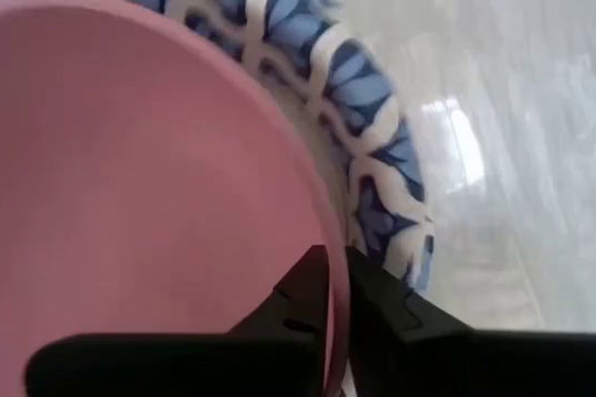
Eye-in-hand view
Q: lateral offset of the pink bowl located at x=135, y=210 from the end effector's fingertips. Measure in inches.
With respect to the gripper tips, the lateral displacement of the pink bowl is 2.8 inches to the left.
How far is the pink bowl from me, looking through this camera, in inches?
The pink bowl lies at roughly 5.1 inches from the camera.
